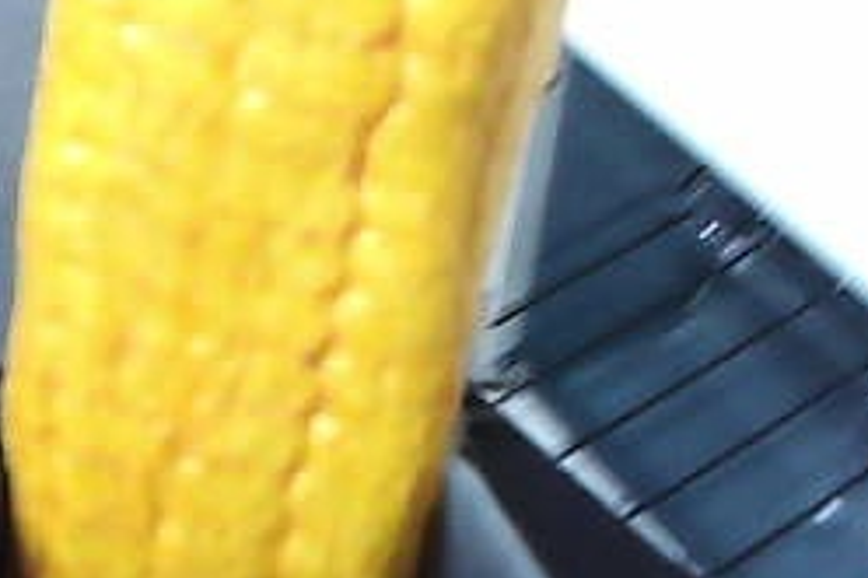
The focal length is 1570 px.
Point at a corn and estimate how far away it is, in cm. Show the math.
Position in the image: (320, 141)
Edge pixels: (28, 138), (508, 193)
Apparent span = √((508 - 28)² + (193 - 138)²) = 483 px
Actual span ≈ 3.0 cm
Depth = focal length · actual span / apparent span = 1570 · 3.0 / 483 = 9.8 cm
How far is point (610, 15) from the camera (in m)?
0.364
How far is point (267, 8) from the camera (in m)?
0.091
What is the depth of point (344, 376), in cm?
9.7
